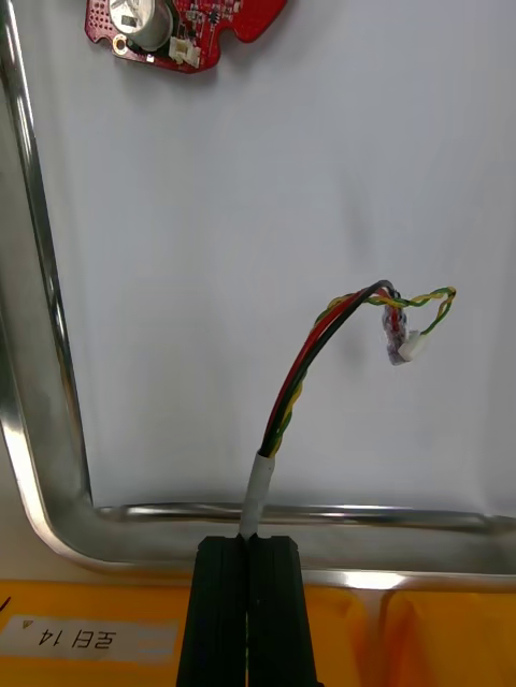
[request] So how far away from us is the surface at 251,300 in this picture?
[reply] Around 0.182 metres.
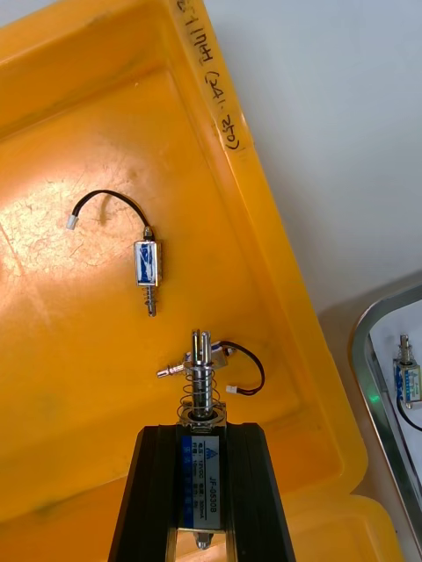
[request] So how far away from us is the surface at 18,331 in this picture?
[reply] Around 0.254 metres.
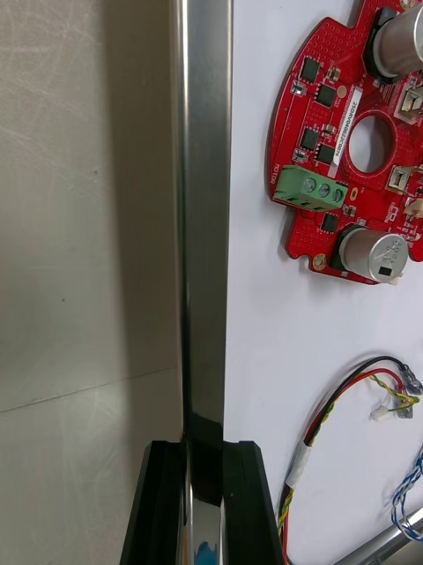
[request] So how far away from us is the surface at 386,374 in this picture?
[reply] Around 0.185 metres.
